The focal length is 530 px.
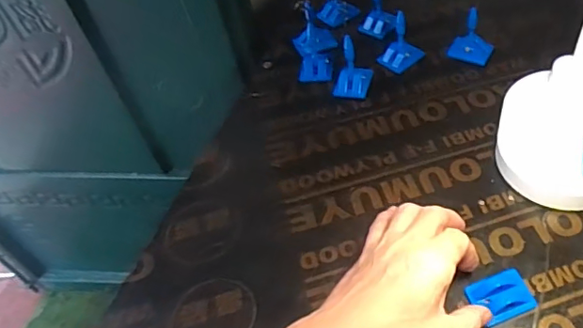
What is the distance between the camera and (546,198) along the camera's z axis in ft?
1.320

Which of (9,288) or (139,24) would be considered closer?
(139,24)

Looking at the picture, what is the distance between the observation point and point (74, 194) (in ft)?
3.990

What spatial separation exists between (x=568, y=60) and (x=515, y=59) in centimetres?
10.6

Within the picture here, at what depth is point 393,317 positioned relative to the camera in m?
0.315

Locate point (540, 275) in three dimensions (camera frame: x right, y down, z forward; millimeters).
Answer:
(191, 87, 381)

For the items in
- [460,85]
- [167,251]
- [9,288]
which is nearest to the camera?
[167,251]

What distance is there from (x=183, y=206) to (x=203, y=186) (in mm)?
27

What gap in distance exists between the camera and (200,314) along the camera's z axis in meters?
0.421

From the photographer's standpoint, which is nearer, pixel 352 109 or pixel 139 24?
pixel 352 109

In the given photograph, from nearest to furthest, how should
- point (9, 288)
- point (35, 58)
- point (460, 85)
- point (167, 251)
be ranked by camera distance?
1. point (167, 251)
2. point (460, 85)
3. point (35, 58)
4. point (9, 288)

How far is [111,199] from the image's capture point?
3.826ft

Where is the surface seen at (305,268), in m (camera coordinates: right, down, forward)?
(0.014, 0.083, 0.430)

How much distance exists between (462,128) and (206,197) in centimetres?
24.7

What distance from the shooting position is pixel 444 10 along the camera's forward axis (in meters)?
0.630

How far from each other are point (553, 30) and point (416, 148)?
232mm

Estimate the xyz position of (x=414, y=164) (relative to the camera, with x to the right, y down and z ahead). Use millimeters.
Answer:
(115, 1, 480)

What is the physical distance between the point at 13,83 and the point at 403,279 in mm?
841

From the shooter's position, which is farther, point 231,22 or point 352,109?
point 231,22

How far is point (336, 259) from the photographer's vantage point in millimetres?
432

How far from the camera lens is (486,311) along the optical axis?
346 millimetres

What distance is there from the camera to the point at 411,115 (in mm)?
521

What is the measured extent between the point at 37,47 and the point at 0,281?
89.5cm
